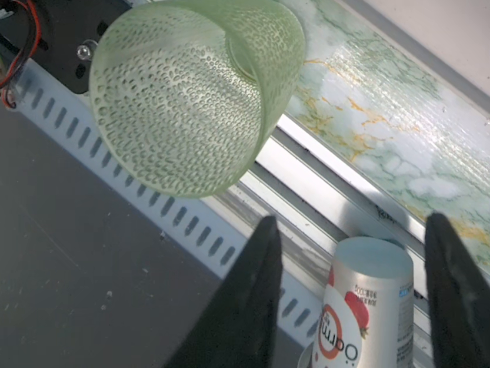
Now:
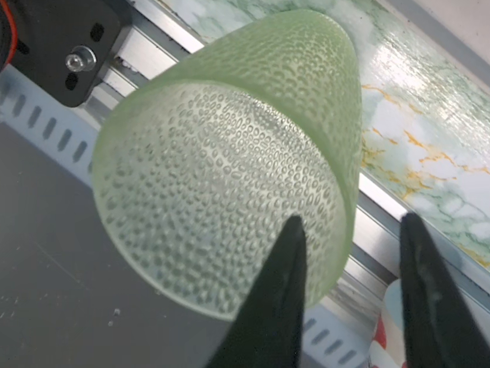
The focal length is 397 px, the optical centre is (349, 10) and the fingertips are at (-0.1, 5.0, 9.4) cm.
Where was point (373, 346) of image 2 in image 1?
[326, 304]
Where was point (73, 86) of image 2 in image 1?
[81, 75]
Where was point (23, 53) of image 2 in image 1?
[44, 50]
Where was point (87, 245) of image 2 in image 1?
[85, 226]
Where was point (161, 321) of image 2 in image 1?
[148, 300]
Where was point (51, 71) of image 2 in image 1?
[65, 63]
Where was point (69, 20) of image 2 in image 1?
[81, 19]
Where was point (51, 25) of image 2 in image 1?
[67, 24]
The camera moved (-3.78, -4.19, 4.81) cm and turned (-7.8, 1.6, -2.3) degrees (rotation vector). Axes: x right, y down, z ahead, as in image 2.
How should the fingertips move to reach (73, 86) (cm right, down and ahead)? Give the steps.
In image 1: (81, 75)
Lens distortion: small
With the camera's turn undone = (81, 75) rotated by (7.8, -1.6, 2.3) degrees = (66, 10)
Shift in y = 10 - 86 = -76 px
Pixels from centre = 10 - 10 = 0 px
Depth = (focal length * move down - pixels from centre * move ahead) / shift = (397 * (-4.19) - 0 * 4.81) / (-76) = (-1663.43 - 0) / (-76) = -1663.43 / (-76) = 21.9 cm
Right of the camera ≈ -15.4 cm
Down from the camera ≈ 4.0 cm
From the fingertips = (right, down, depth) - fingertips = (-15.4, 4.0, 21.9) - (-0.1, 5.0, 9.4) = (-15.3, -1.0, 12.5) cm
Is that point where the fingertips would close? no
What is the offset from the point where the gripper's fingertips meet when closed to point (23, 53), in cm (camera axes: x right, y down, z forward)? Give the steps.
In image 1: (44, 50)
Lens distortion: small
With the camera's turn undone = (44, 50) rotated by (7.8, -1.6, 2.3) degrees = (26, -17)
Shift in y = -17 - 53 = -70 px
Pixels from centre = -17 - 10 = -27 px
Depth = (focal length * move down - pixels from centre * move ahead) / shift = (397 * (-4.19) - (-27) * 4.81) / (-70) = (-1663.43 - (-129.87)) / (-70) = -1533.56 / (-70) = 21.9 cm
Right of the camera = (x - centre x) * depth / focal length = (23 - 349) * 21.9 / 397 = -18.0 cm
Down from the camera = (y - centre y) * depth / focal length = (53 - 10) * 21.9 / 397 = 2.4 cm
From the fingertips = (right, down, depth) - fingertips = (-18.0, 2.4, 21.9) - (-0.1, 5.0, 9.4) = (-17.9, -2.6, 12.5) cm
Is that point where the fingertips would close? no
